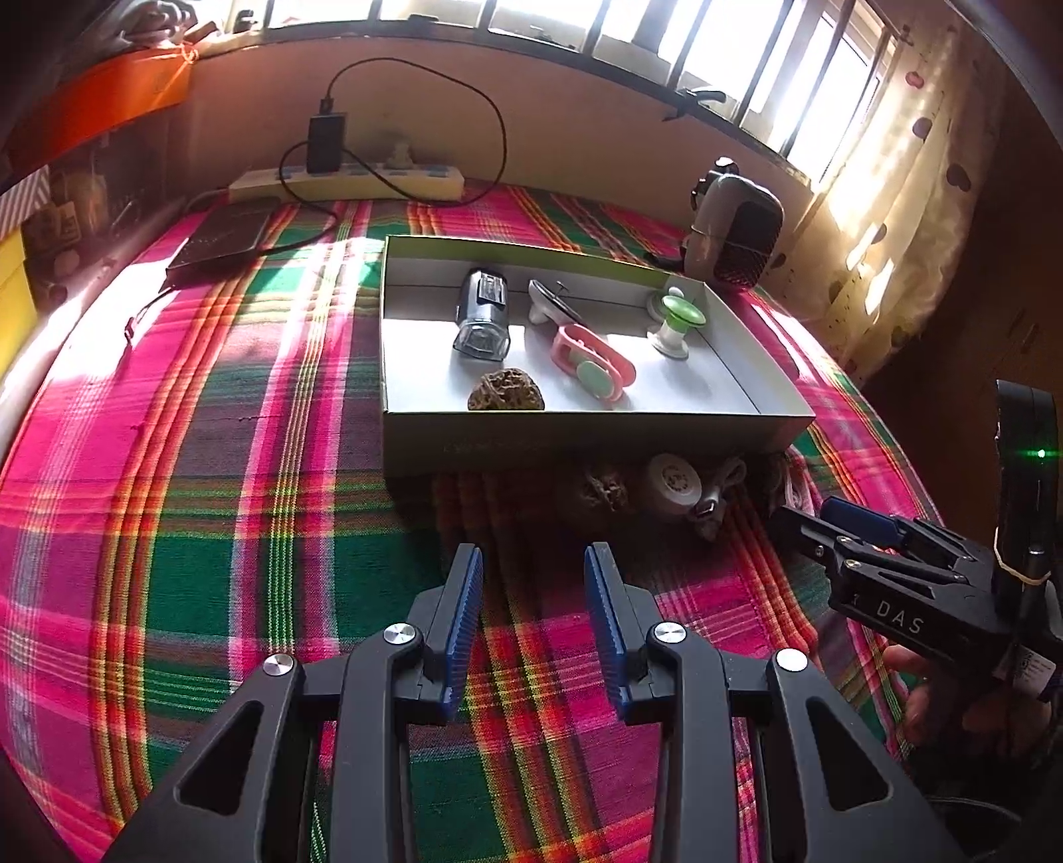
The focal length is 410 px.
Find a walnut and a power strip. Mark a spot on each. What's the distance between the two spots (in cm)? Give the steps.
Walnut: at (507, 388), depth ~ 15.5 cm
Power strip: at (426, 181), depth ~ 34.3 cm
Offset in the image plane ~ 27.0 cm
Depth offset = 34.3 - 15.5 = 18.8 cm
Distance = sqrt(offset in the image plane**2 + depth offset**2) = sqrt(27.0**2 + 18.8**2) = 32.9 cm
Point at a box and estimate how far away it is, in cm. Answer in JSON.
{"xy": [725, 399], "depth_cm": 24.9}
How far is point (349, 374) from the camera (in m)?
0.18
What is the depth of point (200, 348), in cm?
16.2
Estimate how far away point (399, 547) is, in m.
0.13
